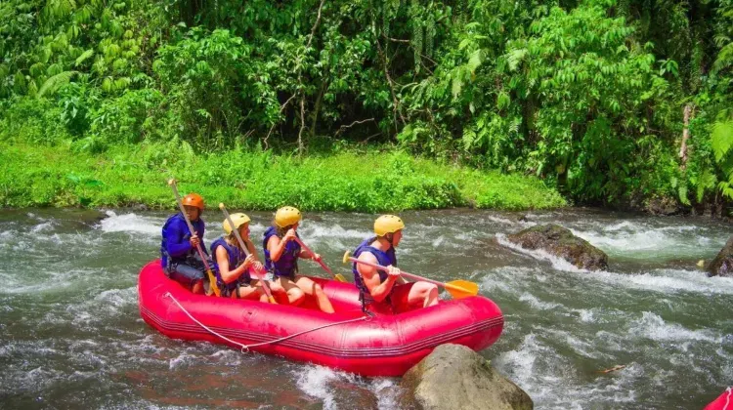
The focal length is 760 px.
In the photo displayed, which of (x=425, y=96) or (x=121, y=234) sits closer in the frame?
(x=121, y=234)

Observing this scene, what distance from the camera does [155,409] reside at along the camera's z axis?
18.0 ft

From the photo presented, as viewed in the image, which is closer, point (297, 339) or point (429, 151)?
point (297, 339)

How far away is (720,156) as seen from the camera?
11.9 metres

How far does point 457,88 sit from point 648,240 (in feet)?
15.3

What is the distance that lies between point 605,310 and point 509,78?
24.3 ft

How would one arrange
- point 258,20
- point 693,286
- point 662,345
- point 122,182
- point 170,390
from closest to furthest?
1. point 170,390
2. point 662,345
3. point 693,286
4. point 122,182
5. point 258,20

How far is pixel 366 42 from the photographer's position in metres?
15.0

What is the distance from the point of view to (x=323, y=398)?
226 inches

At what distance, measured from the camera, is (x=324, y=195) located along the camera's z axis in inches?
480

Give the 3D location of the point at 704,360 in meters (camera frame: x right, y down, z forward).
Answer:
(2.98, 1.37, 6.71)

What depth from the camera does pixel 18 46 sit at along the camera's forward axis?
16312 mm

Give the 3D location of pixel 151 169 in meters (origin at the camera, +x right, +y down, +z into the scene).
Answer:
(-3.67, -0.61, 13.02)

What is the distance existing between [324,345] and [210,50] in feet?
28.1

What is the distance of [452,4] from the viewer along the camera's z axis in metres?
16.0

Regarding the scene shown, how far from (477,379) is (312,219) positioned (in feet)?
21.1

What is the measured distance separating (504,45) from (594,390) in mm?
9947

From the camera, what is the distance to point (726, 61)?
13.1 meters

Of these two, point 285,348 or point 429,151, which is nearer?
point 285,348

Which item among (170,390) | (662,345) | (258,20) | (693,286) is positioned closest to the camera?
(170,390)

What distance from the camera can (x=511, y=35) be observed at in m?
14.8

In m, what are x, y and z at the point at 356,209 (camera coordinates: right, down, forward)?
(-0.17, 0.07, 12.23)

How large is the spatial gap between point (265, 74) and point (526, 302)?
7.90m
